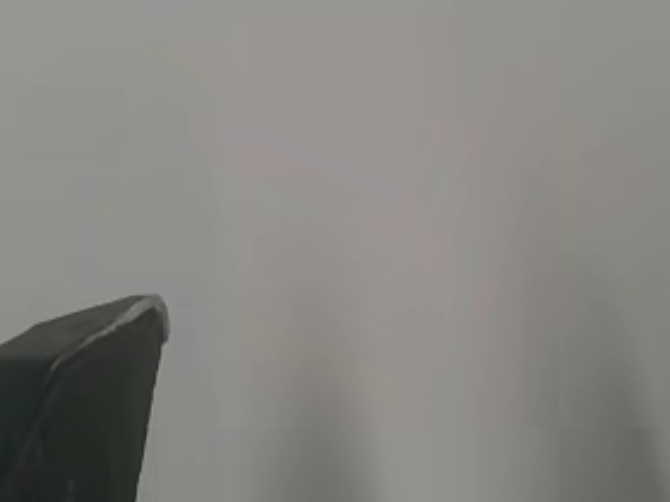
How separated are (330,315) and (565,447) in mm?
41

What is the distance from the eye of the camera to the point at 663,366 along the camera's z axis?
0.446 ft

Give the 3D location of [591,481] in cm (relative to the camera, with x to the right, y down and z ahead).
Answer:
(3.7, 3.3, 13.2)

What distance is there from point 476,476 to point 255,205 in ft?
0.185

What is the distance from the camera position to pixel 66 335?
0.083 meters

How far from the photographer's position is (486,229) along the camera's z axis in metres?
0.149

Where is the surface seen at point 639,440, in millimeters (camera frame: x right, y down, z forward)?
(44, 27, 133)

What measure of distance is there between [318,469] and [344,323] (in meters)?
0.023

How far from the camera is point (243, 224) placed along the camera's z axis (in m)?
0.156

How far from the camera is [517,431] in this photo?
0.450ft

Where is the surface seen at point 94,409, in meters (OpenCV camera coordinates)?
(-0.020, 0.013, 0.081)

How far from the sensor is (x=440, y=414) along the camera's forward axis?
140mm

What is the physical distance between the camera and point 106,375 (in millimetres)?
84

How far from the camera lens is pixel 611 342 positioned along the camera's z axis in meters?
0.139

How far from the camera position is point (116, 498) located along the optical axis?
0.087 metres

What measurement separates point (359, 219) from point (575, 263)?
3.5cm
